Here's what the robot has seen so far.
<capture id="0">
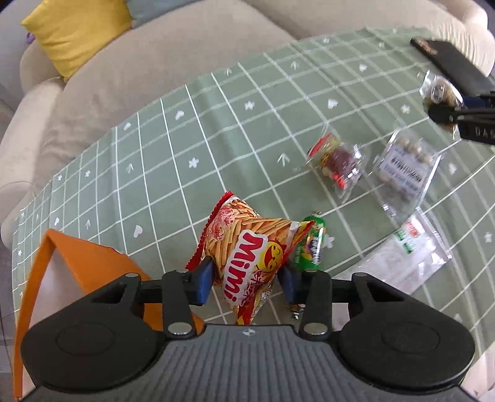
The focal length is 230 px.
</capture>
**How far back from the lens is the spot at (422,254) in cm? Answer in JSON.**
{"estimate_cm": 17.1}

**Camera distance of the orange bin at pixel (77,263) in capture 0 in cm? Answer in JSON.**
{"estimate_cm": 13.2}

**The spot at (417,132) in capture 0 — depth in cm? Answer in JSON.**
{"estimate_cm": 21.9}

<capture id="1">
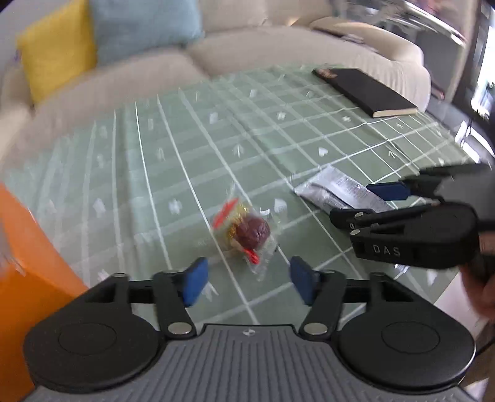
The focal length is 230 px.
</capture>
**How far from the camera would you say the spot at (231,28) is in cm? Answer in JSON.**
{"estimate_cm": 77.6}

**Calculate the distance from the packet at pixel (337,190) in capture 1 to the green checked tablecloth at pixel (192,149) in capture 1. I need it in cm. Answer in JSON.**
{"estimate_cm": 19.0}

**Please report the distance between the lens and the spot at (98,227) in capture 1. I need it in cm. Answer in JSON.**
{"estimate_cm": 22.2}

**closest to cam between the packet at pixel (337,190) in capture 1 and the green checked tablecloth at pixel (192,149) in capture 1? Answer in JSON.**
{"estimate": "packet"}

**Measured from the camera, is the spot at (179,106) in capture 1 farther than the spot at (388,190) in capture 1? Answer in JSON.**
{"estimate": true}

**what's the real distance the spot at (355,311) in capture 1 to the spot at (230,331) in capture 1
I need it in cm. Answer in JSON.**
{"estimate_cm": 14.1}

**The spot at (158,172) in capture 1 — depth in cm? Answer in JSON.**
{"estimate_cm": 27.0}

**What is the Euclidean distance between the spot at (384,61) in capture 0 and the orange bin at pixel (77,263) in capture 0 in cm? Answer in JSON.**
{"estimate_cm": 46.4}

